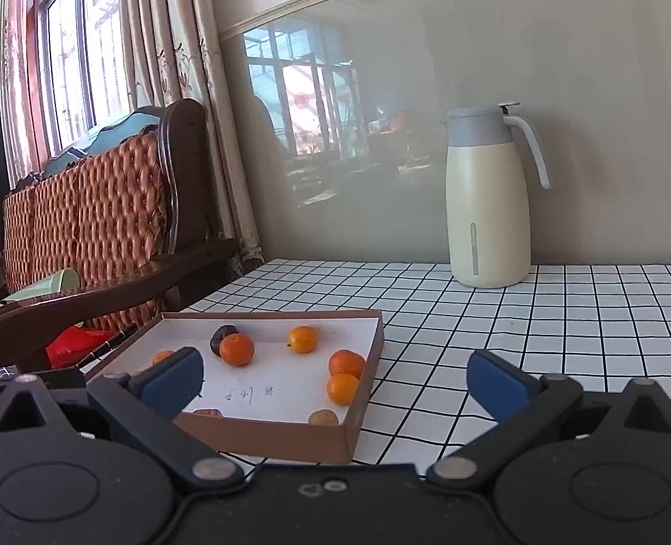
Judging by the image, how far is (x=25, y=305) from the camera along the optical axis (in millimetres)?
507

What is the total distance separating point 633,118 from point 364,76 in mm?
496

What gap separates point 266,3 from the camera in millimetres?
769

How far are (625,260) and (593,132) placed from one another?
0.23 m

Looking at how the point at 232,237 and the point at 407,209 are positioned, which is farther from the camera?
the point at 232,237

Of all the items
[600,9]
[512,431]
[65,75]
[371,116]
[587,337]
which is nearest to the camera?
[512,431]

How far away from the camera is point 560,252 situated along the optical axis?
2.092ft

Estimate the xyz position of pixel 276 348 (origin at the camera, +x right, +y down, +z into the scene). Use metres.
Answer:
(-0.076, 0.099, 0.525)

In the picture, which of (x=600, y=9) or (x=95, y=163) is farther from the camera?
(x=95, y=163)

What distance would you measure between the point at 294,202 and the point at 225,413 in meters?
0.58

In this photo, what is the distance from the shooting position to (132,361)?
19.59 inches

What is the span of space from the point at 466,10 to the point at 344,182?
417 millimetres

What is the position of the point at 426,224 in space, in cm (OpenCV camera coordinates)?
(17.0, -8.9, 75.6)

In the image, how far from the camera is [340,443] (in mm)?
306

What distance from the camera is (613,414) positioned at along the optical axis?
2.58 inches

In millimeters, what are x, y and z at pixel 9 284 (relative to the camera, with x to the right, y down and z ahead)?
(-1599, 80, 1544)

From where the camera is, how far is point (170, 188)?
0.83 meters

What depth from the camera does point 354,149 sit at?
0.78m

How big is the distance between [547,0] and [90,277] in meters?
1.25

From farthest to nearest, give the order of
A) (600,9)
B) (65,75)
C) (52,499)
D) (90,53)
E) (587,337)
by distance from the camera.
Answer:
(65,75)
(90,53)
(600,9)
(587,337)
(52,499)

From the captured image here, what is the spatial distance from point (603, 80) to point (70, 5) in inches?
84.50

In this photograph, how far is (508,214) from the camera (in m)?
0.55

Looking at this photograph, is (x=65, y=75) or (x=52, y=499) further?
(x=65, y=75)
